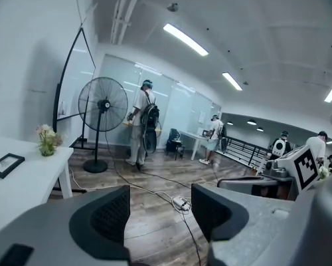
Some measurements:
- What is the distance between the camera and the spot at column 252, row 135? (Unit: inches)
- roughly 177.8 inches
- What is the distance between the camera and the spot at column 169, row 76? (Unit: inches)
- roughly 125.8 inches
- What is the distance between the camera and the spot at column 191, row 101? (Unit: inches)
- roughly 153.2 inches
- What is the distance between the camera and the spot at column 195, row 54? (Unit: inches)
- roughly 122.5 inches
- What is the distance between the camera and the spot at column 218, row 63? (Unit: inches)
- roughly 125.8 inches
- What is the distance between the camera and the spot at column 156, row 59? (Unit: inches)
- roughly 111.4 inches
